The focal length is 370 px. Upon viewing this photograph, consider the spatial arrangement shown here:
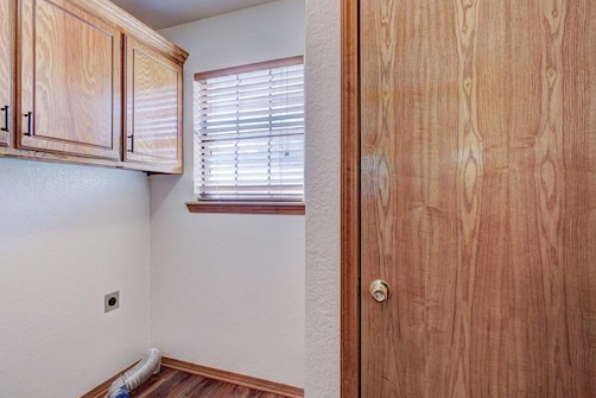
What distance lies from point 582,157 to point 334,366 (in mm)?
876

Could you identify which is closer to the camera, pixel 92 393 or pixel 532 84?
pixel 532 84

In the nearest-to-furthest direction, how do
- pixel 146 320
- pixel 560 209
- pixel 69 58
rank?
pixel 560 209 → pixel 69 58 → pixel 146 320

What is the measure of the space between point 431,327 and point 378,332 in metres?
0.15

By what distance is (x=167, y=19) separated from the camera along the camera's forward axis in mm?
2371

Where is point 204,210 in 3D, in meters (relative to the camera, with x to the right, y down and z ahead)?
(-0.61, 0.08, 2.38)

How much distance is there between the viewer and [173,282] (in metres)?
2.47

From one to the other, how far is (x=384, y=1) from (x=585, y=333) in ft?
3.39

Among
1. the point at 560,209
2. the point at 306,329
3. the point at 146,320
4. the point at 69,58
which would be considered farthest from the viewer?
the point at 146,320

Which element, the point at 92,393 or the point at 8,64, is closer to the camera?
the point at 8,64

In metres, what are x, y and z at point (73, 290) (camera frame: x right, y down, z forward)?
(-1.23, 0.50, 1.93)

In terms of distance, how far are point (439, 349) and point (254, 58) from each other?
1870 mm

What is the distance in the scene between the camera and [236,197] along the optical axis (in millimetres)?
2351

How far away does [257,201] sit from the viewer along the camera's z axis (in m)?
2.30

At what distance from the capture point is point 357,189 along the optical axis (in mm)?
1126

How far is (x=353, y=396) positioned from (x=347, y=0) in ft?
3.89

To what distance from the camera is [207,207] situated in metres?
2.36

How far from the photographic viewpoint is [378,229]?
1122mm

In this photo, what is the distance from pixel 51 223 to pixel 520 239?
2.01 m

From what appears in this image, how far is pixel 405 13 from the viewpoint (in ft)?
3.60

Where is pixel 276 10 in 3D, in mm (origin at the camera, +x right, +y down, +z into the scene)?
(-138, -1132, 2229)

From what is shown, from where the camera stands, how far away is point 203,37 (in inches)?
94.0
